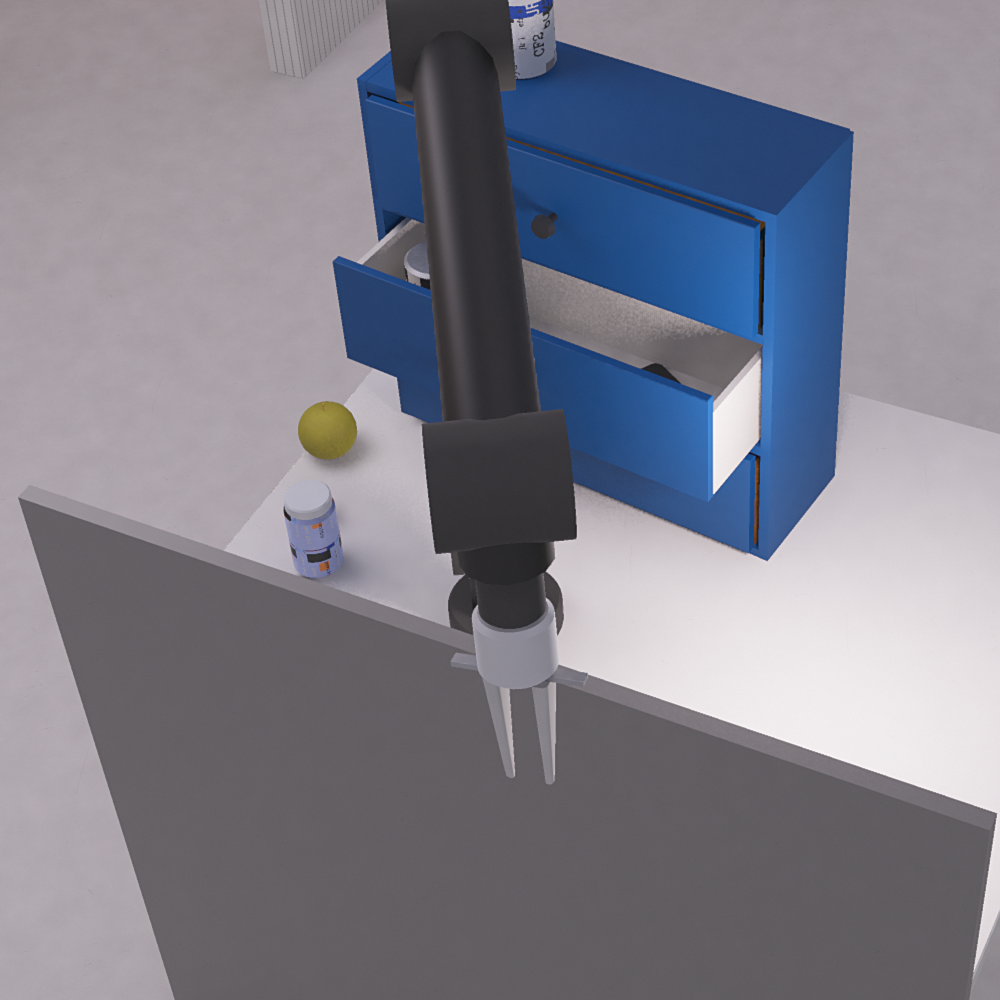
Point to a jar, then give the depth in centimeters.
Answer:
(313, 528), 246.0 centimeters

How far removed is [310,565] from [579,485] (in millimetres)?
349

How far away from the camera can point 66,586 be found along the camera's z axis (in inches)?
88.44

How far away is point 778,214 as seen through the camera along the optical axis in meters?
2.15

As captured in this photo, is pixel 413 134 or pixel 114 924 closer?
pixel 413 134

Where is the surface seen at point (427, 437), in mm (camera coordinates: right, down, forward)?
(-54, -47, 1601)

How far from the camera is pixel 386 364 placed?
98.41 inches

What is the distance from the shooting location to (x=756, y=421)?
92.98 inches

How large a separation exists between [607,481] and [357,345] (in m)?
0.34

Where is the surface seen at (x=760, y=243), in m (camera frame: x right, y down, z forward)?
(0.267, -0.263, 2.193)

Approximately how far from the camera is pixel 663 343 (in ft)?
8.07

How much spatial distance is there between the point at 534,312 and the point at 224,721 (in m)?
0.64

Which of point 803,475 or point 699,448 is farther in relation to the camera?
point 803,475

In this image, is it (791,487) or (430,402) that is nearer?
(791,487)

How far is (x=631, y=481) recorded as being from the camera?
2527 mm

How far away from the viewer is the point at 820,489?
2.56 m

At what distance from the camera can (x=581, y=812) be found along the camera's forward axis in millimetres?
2068

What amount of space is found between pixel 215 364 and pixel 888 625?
5.590ft
